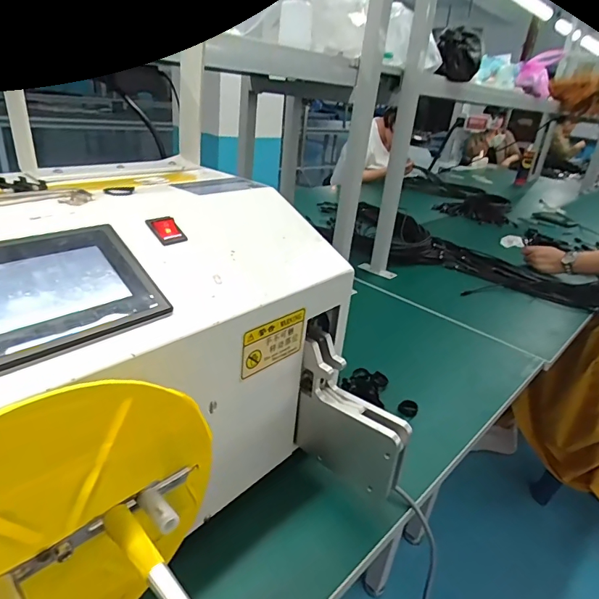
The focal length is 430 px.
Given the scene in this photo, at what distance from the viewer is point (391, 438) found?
402mm

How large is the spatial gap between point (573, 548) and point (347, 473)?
1.137 m

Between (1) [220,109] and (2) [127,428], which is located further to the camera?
(1) [220,109]

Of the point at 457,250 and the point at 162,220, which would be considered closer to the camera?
the point at 162,220

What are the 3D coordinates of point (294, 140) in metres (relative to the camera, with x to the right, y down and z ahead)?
(-0.012, -0.414, 1.121)

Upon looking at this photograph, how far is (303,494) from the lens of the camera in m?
0.502

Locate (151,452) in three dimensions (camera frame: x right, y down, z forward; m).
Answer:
(-0.091, 0.094, 0.266)

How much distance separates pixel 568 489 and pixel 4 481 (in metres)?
1.425

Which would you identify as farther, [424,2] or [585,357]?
[585,357]

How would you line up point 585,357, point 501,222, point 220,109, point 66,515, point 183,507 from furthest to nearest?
1. point 220,109
2. point 501,222
3. point 585,357
4. point 183,507
5. point 66,515

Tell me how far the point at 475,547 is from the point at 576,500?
0.311 m

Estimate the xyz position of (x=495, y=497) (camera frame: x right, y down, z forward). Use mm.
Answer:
(574, 578, 1262)

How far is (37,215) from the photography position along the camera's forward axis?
1.101 feet

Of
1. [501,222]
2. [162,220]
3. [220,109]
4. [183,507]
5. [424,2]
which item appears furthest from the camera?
[220,109]

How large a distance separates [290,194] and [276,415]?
798mm

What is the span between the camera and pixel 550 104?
1.801 m

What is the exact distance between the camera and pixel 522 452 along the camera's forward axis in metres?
1.444

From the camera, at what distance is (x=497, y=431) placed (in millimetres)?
1488

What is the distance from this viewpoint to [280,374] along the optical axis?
1.493 feet

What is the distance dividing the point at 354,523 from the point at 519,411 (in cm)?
97.6

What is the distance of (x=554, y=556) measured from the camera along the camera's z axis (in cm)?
119.8

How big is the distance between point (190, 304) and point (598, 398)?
1144 mm

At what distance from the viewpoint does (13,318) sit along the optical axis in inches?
10.48
